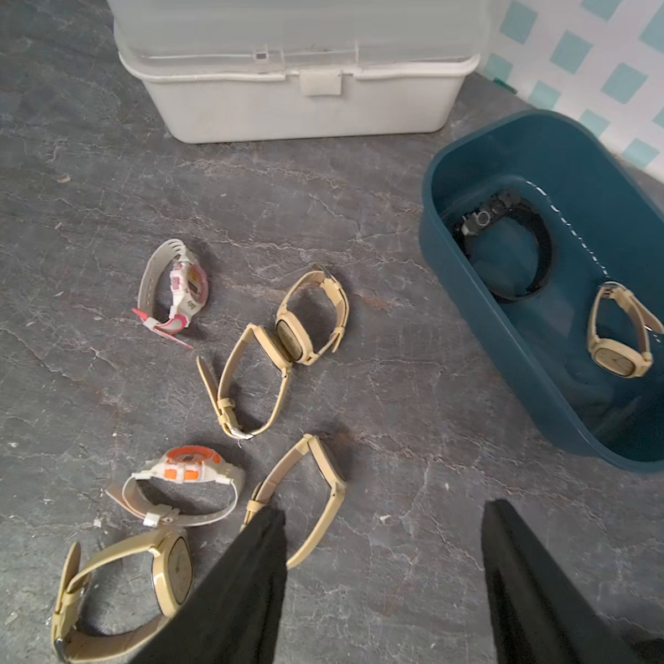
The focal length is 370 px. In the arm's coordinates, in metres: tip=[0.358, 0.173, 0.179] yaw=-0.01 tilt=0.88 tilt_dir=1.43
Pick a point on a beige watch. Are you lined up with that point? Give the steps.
Beige watch: pixel (174, 584)
Where the gripper would land if lowered vertically: (344, 508)
Offset right in the picture ≈ -0.092 m
Offset up in the picture ≈ -0.034 m
Picture right, in the arm's axes = (cos(yaw), sin(yaw)) = (cos(-0.01), sin(-0.01)) = (1.000, -0.010)
Picture up, in the arm's axes = (-sin(yaw), cos(yaw)) = (0.010, 1.000)
Move = offset right · picture right + offset up · picture up = -0.092 · (1.000, -0.010) + (-0.034) · (0.010, 1.000) = (-0.092, -0.033) m
Target = tip + move = (0.358, 0.173) + (-0.092, -0.033) = (0.266, 0.140) m
Length of the move = √((-0.092)² + (-0.033)²) = 0.098 m
Lined up (within 0.02 m)? 0.098 ≥ 0.02, so no
